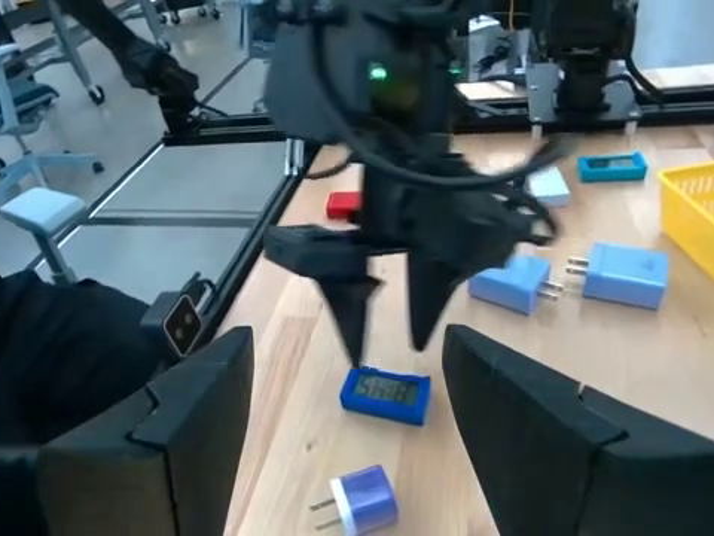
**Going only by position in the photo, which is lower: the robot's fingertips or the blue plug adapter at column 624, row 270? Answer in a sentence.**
In the photo, the robot's fingertips appear lower than the blue plug adapter at column 624, row 270.

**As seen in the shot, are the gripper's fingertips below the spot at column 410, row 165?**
Yes.

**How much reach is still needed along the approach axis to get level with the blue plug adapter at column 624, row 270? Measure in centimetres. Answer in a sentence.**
Looking down the gripper's axis, the fingertips are behind the blue plug adapter at column 624, row 270 by 26.3 cm.

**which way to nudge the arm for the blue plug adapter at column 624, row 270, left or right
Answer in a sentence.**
The blue plug adapter at column 624, row 270 lies to the gripper's right.

